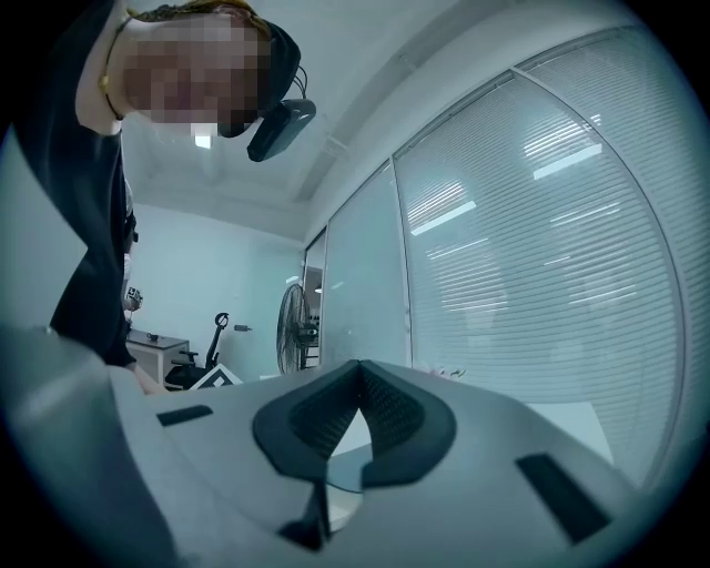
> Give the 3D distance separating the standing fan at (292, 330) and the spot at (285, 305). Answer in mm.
246 millimeters
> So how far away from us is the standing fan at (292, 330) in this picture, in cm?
126.5 centimeters
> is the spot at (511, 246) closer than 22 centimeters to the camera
no
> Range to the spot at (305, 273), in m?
2.512 meters
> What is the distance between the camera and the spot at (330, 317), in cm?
153.8 centimeters
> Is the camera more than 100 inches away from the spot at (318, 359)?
no
